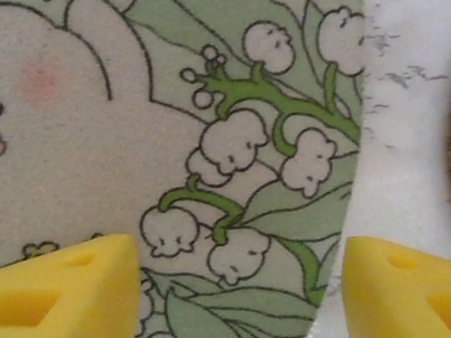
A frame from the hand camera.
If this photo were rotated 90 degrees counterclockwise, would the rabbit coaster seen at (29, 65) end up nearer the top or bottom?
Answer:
bottom
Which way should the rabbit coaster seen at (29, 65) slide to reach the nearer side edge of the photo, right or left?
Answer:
left
